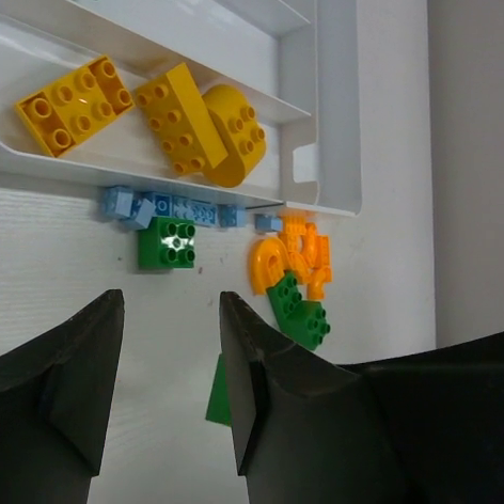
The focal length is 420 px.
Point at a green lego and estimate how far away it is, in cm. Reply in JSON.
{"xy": [166, 242], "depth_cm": 25.7}
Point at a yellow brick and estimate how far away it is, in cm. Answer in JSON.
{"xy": [232, 114], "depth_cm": 26.6}
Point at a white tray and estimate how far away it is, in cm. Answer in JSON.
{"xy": [284, 47], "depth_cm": 36.6}
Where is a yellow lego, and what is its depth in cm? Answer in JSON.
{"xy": [64, 113], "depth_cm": 20.8}
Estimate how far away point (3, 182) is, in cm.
20.7
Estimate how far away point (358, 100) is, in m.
0.395
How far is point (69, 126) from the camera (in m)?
0.209
